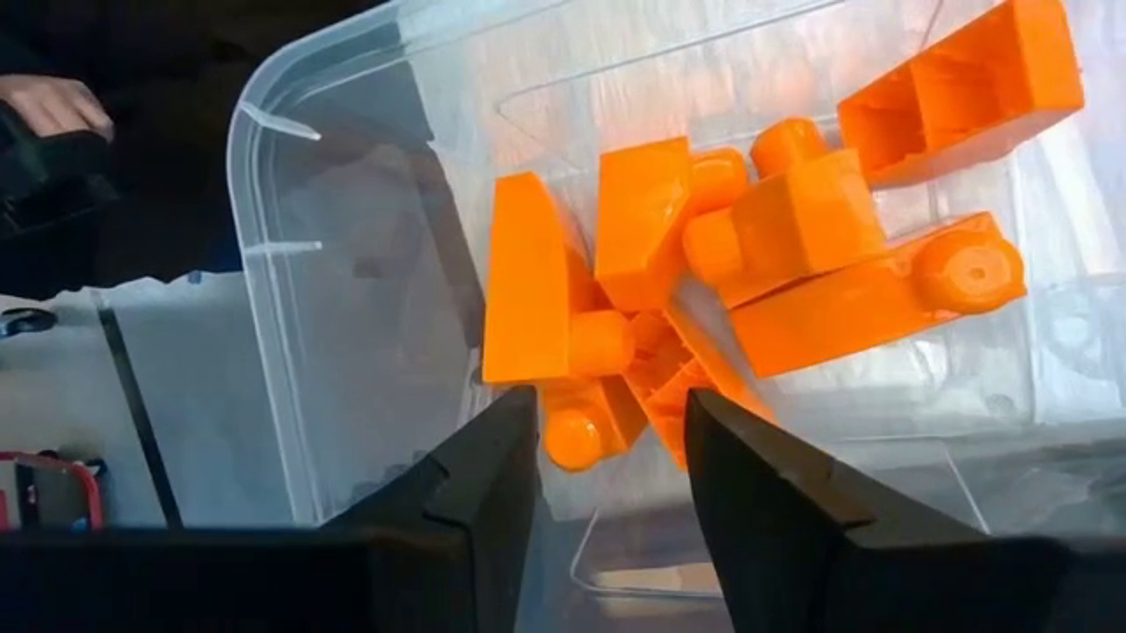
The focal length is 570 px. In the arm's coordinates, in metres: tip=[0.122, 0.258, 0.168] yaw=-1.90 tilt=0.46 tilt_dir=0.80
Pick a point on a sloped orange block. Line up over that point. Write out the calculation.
Sloped orange block: pixel (556, 336)
Spot straight below the gripper: (721, 314)
Gap right in the picture: about -0.054 m
Gap up in the picture: about -0.007 m
Picture right, in the arm's axes = (cos(yaw), sin(yaw)) = (cos(-1.90), sin(-1.90)) = (-0.323, -0.946)
Picture up, in the arm's axes = (-sin(yaw), cos(yaw)) = (0.946, -0.323)
Move = gap right * picture right + gap up * picture up = -0.054 * (-0.323, -0.946) + (-0.007) * (0.946, -0.323) = (0.011, 0.053) m
Goal = tip + move = (0.122, 0.258) + (0.011, 0.053) = (0.133, 0.311) m
Length of the move = sqrt(0.011^2 + 0.053^2) = 0.054 m
Lined up before moving (within 0.02 m)? 0.054 >= 0.02, so no
